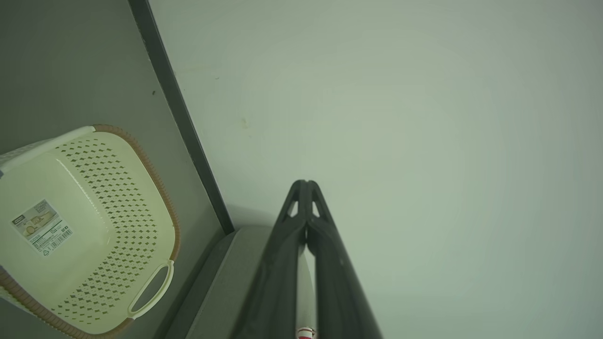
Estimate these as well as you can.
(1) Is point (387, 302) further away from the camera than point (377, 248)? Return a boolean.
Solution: true
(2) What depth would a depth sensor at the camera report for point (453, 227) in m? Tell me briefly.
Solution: I'd estimate 0.699 m.
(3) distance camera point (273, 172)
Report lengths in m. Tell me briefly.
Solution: 0.716 m.
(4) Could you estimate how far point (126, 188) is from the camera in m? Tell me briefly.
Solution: About 0.409 m.
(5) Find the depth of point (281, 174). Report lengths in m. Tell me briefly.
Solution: It's roughly 0.717 m from the lens.
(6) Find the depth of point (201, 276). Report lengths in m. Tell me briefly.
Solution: It's roughly 0.732 m from the lens.
